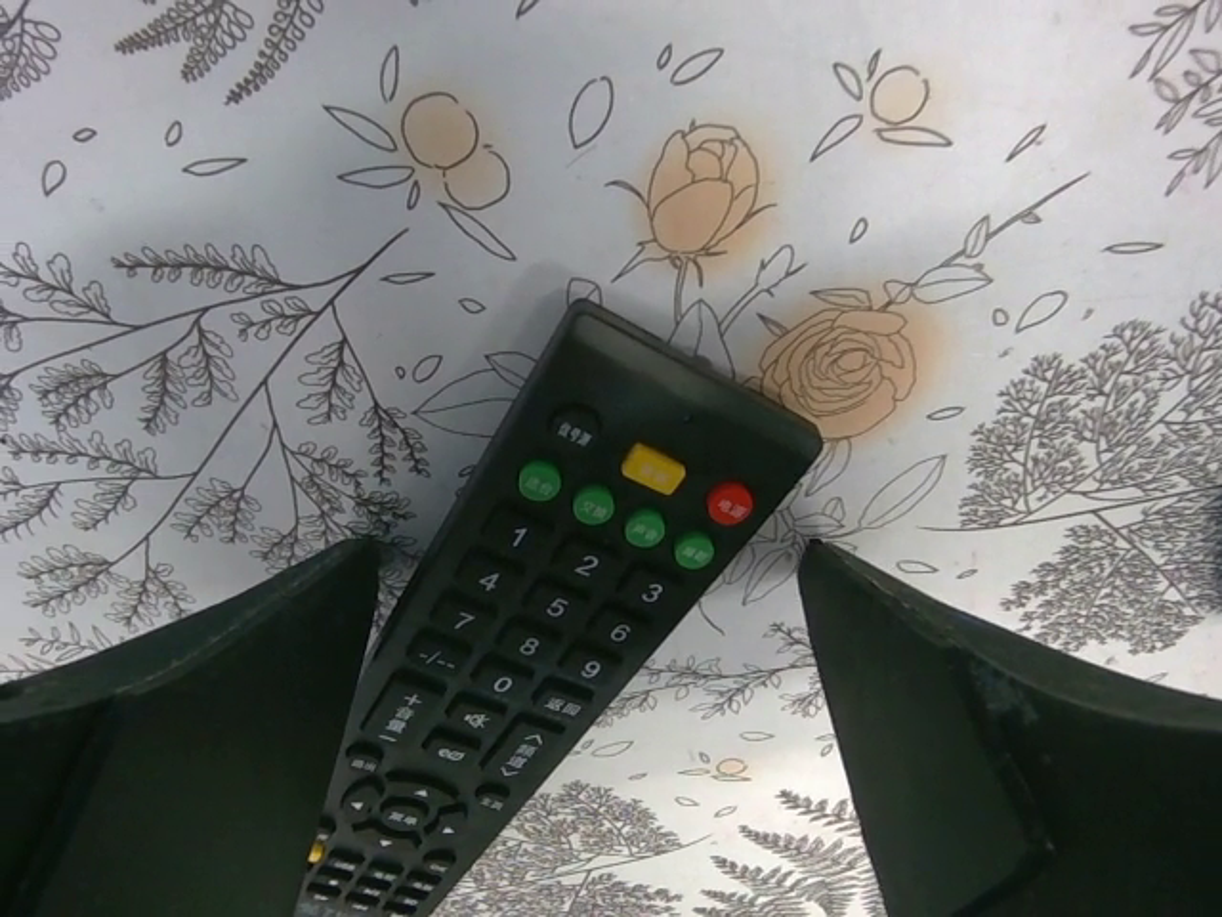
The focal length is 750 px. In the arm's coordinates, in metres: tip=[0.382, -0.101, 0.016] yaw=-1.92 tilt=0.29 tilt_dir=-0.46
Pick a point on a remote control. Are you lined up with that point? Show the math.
Remote control: at (573, 648)
Where the gripper would land: (589, 556)
Offset right in the picture ≈ -0.004 m
Offset up in the picture ≈ -0.008 m
Picture right, in the arm's axes = (cos(yaw), sin(yaw)) = (cos(-1.92), sin(-1.92)) = (-0.342, -0.940)
Picture up, in the arm's axes = (-sin(yaw), cos(yaw)) = (0.940, -0.342)
Move = offset right × picture right + offset up × picture up = -0.004 × (-0.342, -0.940) + (-0.008) × (0.940, -0.342) = (-0.006, 0.006) m
Target = tip + move = (0.382, -0.101) + (-0.006, 0.006) = (0.376, -0.095) m
Distance to move = √((-0.006)² + 0.006²) = 0.008 m
Lined up (within 0.02 m)? 0.008 < 0.02, so yes
